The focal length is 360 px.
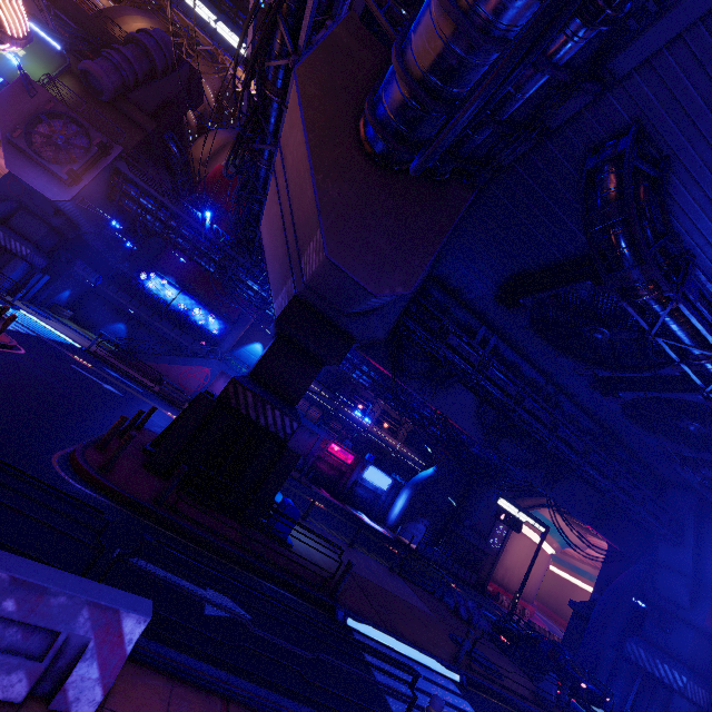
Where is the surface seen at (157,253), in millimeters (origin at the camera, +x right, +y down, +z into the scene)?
(-24945, -12927, 44719)

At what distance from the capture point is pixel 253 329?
5459 centimetres

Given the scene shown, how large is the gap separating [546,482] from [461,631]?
1025 cm

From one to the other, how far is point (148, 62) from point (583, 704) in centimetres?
5287

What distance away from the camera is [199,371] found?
111 ft

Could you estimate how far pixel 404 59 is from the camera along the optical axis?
741 cm

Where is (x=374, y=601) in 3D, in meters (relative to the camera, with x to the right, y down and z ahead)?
(0.63, 8.44, 12.24)

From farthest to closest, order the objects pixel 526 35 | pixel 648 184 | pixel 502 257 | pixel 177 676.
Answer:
pixel 502 257 → pixel 648 184 → pixel 526 35 → pixel 177 676

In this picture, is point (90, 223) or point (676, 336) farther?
point (90, 223)

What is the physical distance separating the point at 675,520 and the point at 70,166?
4432cm

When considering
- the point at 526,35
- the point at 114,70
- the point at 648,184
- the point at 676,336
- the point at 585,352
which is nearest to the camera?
the point at 526,35

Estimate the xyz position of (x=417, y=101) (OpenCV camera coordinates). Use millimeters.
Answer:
(1346, -5542, 7762)

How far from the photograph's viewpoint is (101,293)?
3694cm

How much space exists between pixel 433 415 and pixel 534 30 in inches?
1261

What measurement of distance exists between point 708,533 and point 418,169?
84.7ft

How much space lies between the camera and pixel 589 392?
1794cm

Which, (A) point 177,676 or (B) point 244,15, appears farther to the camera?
(B) point 244,15

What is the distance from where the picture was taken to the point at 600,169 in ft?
26.7

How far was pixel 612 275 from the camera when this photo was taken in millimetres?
8266

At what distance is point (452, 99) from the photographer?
7621 mm

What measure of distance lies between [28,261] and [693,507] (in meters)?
46.8

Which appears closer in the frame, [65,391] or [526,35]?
[526,35]

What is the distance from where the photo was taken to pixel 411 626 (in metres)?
12.1
